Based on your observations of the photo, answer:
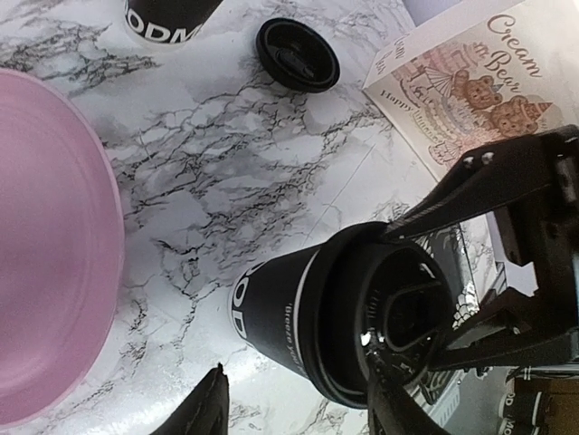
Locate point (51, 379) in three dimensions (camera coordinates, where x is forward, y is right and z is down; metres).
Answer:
(0.114, -0.132, 0.084)

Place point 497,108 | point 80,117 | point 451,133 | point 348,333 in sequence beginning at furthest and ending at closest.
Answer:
1. point 451,133
2. point 497,108
3. point 80,117
4. point 348,333

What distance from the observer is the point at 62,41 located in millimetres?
150

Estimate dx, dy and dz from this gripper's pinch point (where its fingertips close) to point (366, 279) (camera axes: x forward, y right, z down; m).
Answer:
(0.018, 0.026, -0.032)

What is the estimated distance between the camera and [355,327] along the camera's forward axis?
0.105 m

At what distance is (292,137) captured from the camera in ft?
0.864

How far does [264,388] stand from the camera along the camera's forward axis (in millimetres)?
206

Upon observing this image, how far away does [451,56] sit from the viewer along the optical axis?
0.257 m

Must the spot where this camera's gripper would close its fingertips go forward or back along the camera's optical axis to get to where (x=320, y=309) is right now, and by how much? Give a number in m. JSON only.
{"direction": "forward", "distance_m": 0.021}

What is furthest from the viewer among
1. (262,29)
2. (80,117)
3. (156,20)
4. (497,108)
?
(497,108)

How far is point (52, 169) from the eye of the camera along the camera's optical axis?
14.0 centimetres

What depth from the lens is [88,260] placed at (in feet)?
0.484

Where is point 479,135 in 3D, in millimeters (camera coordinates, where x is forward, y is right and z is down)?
(325, 232, -111)

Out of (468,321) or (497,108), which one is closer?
(468,321)

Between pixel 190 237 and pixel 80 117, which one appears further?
pixel 190 237

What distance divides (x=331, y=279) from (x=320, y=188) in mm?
163

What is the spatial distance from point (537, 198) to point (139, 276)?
0.227 metres

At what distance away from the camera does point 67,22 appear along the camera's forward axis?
0.152 m

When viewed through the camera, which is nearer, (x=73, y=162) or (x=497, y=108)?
(x=73, y=162)

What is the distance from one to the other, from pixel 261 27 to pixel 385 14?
13.93 inches

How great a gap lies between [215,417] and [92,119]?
0.189 meters

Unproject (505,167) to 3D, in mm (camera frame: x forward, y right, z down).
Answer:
(97, 80, -22)

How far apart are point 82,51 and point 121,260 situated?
6.25 inches

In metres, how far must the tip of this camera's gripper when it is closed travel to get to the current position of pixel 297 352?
0.021

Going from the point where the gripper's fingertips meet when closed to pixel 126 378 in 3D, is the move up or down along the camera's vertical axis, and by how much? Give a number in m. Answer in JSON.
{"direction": "down", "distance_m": 0.042}

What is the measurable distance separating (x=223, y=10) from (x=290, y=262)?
25.2 cm

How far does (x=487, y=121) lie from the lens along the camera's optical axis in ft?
0.997
